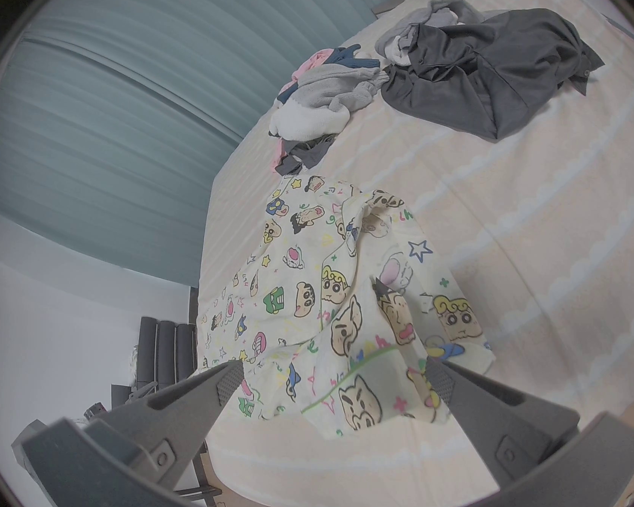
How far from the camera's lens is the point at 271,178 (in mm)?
508

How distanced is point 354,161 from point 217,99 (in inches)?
50.31

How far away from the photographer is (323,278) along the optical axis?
0.233 m

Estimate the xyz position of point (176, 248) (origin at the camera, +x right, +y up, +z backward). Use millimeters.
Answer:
(-1382, 66, -1693)

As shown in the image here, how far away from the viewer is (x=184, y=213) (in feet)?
4.909

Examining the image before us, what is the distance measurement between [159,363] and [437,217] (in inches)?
82.65

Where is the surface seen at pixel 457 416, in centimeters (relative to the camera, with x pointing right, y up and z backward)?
(5.7, -6.6, -5.2)

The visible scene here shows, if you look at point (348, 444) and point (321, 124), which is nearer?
point (348, 444)

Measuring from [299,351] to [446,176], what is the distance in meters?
0.267

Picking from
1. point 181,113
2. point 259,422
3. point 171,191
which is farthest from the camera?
point 171,191

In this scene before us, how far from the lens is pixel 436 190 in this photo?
0.643ft

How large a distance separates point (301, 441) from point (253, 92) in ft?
5.213

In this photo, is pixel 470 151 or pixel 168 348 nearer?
pixel 470 151

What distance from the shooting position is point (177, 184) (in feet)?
4.272

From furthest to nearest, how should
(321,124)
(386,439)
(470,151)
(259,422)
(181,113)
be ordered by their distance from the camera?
(181,113)
(321,124)
(259,422)
(470,151)
(386,439)

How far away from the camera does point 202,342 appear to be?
491 millimetres

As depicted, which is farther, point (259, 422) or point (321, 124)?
point (321, 124)

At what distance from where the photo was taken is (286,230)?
32.9 centimetres

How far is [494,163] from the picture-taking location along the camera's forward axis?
156 mm

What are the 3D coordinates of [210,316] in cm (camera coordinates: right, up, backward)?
(-29.0, -16.5, -47.5)

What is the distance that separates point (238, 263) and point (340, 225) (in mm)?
316

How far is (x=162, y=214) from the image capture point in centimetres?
140.6

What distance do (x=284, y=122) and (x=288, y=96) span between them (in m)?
0.131
